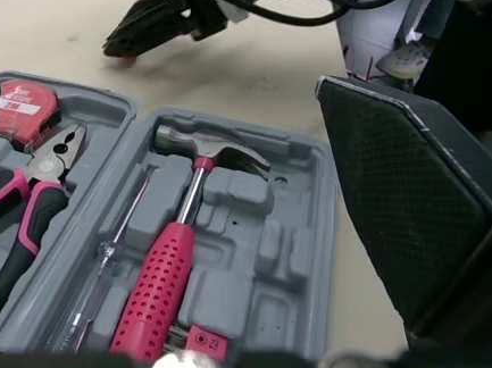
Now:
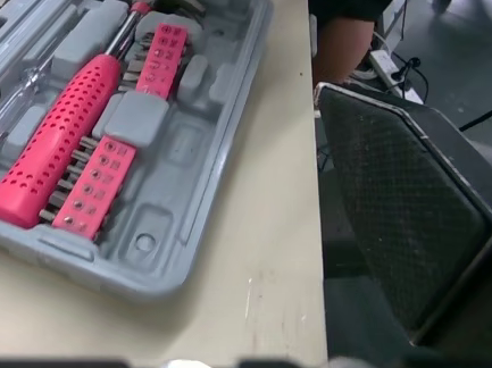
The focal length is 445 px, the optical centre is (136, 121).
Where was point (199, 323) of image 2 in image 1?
out of view
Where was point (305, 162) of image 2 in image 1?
[394, 331]
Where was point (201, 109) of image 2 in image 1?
[282, 280]
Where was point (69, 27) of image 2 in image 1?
[138, 189]
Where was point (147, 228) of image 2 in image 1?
out of view
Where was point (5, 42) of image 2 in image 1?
[79, 213]
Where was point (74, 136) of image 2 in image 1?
[162, 326]
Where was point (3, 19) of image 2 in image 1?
[74, 184]
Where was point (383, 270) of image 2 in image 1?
on the gripper
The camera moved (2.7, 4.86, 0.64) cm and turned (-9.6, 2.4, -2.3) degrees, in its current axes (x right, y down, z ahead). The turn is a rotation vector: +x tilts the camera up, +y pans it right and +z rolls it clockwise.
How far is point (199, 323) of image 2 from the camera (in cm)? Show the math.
Match in image 1: out of view, so can't triangulate
Depth ≈ 16.7 cm
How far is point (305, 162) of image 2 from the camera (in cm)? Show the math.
Match in image 1: (394, 331)
Lens distortion: too large to triangulate
Depth ≈ 22.6 cm
